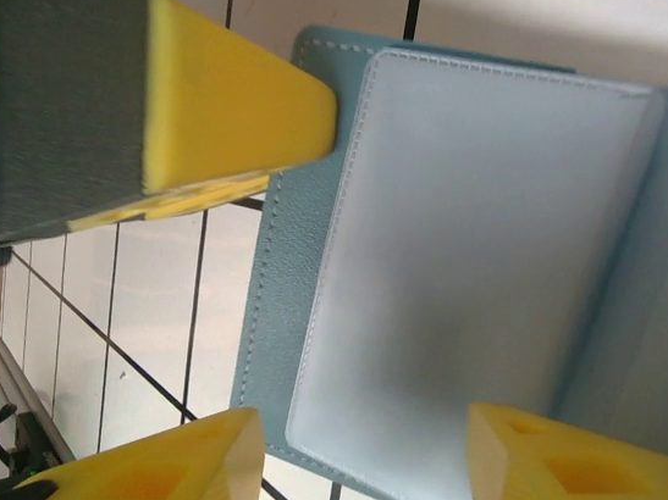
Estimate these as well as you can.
I'd like to know the distance between the surface at (589, 114) and the surface at (595, 88).

0.4 centimetres

Please report the distance between the lens and the surface at (454, 128).

9.3 centimetres

Between the surface at (595, 88) and the surface at (342, 311), which is further from where the shot was taken?

the surface at (342, 311)

